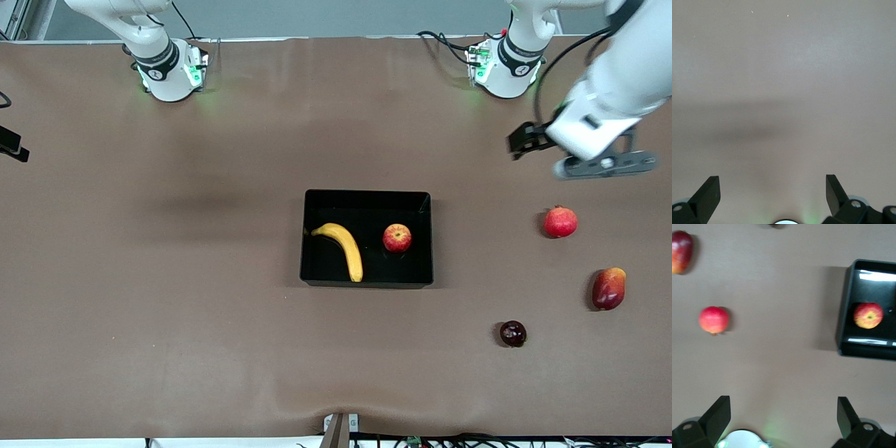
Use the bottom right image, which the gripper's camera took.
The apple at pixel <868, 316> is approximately 7.7 centimeters in width.
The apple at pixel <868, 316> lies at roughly 48.4 centimeters from the camera.
